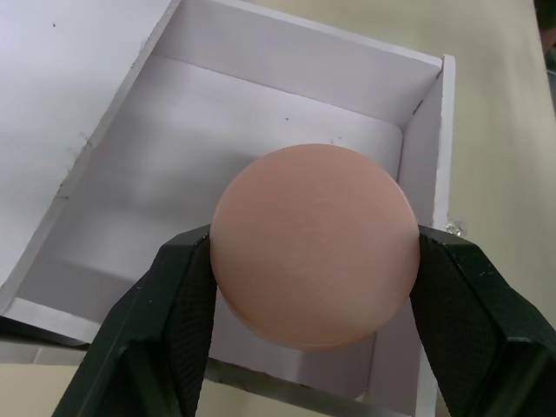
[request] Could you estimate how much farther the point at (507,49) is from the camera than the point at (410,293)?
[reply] It's 0.212 meters farther away.
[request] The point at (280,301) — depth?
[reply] Roughly 0.082 meters.
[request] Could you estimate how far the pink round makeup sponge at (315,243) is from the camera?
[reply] Somewhere near 0.087 meters.
